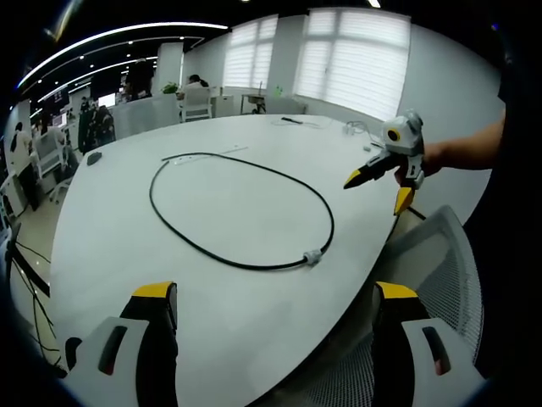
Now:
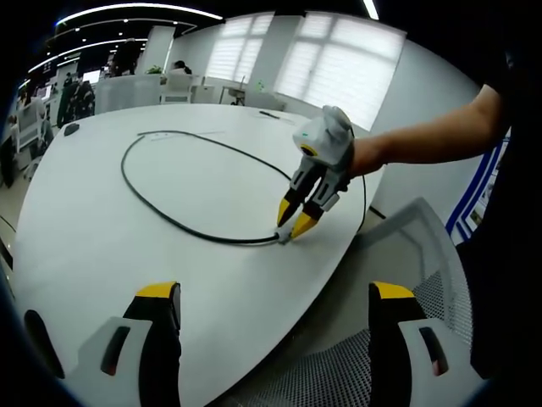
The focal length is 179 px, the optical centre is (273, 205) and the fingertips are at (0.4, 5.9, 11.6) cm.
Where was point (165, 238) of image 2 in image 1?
[198, 268]
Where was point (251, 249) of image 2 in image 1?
[280, 274]
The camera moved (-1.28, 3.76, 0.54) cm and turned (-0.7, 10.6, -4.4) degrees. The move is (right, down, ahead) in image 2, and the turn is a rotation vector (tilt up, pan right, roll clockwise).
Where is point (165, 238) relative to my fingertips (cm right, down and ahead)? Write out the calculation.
Same point in image 1: (198, 268)
Lens distortion: too large to triangulate
Depth ≈ 21.9 cm
Right of the camera ≈ -15.4 cm
Down from the camera ≈ 4.8 cm
Offset = (right, down, depth) - fingertips = (-15.4, 4.8, 21.9) - (0.4, 5.9, 11.6) = (-15.8, -1.1, 10.3) cm
Would the fingertips close on that exact spot? no
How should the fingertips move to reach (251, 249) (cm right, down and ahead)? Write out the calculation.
Same point in image 1: (280, 274)
Lens distortion: too large to triangulate
Depth ≈ 25.9 cm
Right of the camera ≈ -3.4 cm
Down from the camera ≈ 6.6 cm
Offset = (right, down, depth) - fingertips = (-3.4, 6.6, 25.9) - (0.4, 5.9, 11.6) = (-3.8, 0.7, 14.3) cm
Would the fingertips close on that exact spot? no
